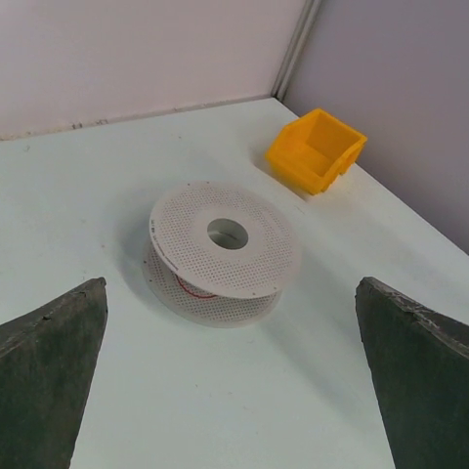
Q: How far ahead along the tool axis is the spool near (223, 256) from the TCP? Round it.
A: 0.23 m
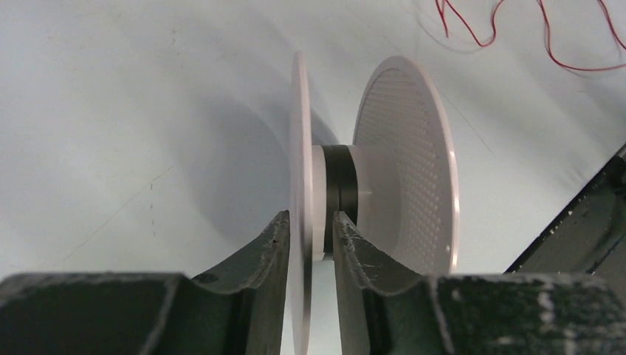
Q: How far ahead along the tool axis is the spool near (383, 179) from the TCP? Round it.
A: 0.05 m
